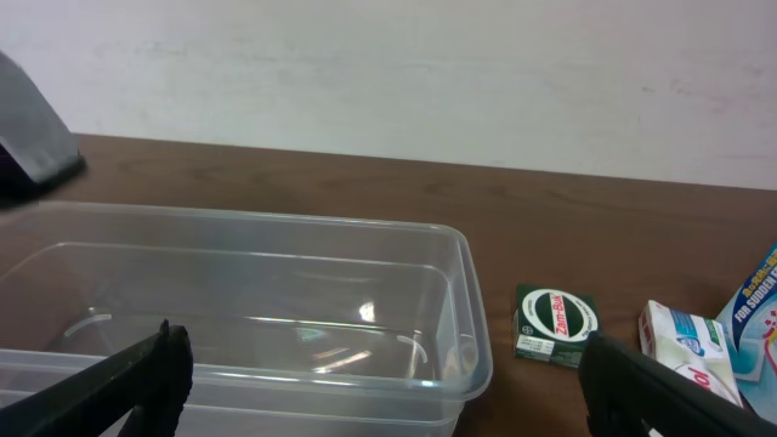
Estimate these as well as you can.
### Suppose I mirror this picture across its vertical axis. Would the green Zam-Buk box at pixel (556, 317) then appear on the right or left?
Left

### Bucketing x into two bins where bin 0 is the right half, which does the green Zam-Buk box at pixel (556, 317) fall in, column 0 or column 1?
Column 0

